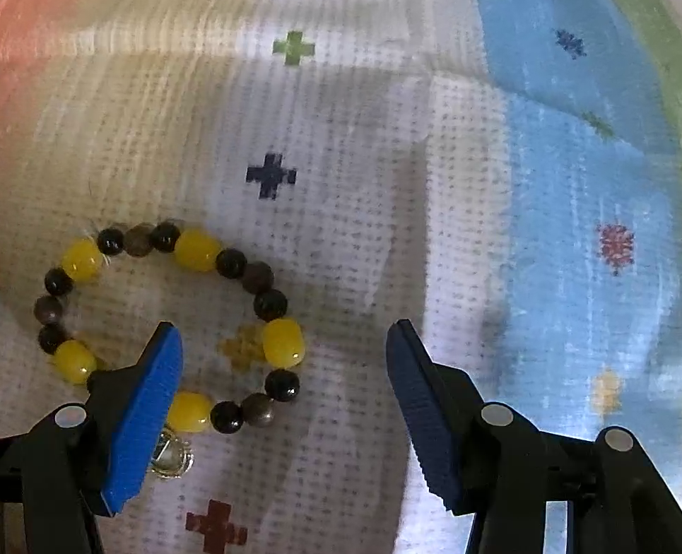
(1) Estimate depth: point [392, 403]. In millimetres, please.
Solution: Depth: 126 mm.
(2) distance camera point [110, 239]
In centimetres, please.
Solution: It's about 12.6 cm away.
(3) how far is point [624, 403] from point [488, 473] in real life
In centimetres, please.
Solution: Looks like 11.0 cm.
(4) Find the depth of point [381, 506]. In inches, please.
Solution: Looks like 4.6 in.
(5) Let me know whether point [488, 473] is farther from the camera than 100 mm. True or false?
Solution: false
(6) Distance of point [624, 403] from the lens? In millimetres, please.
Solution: 140 mm, roughly.
